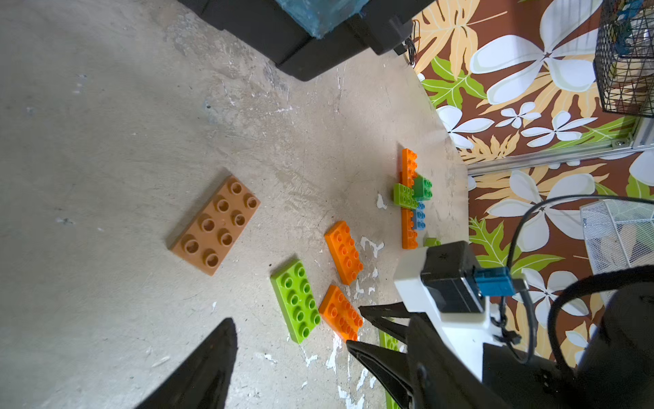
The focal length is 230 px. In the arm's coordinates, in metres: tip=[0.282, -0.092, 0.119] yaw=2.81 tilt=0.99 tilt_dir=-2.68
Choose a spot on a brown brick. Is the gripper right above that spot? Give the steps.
Brown brick: at (216, 225)
Where the gripper would land: (216, 293)
Error right in the picture ≈ -0.007 m
Error up in the picture ≈ 0.046 m
Picture right, in the arm's axes = (cos(yaw), sin(yaw)) = (cos(2.81), sin(2.81)) = (-0.946, 0.326)
Picture up, in the arm's axes = (-sin(yaw), cos(yaw)) = (-0.326, -0.946)
Move = error right × picture right + error up × picture up = -0.007 × (-0.946, 0.326) + 0.046 × (-0.326, -0.946) = (-0.008, -0.046) m
Target = tip + move = (0.282, -0.092) + (-0.008, -0.046) = (0.274, -0.138) m
Length of the move = √((-0.008)² + (-0.046)²) = 0.047 m
Lined up (within 0.02 m)? 0.047 ≥ 0.02, so no
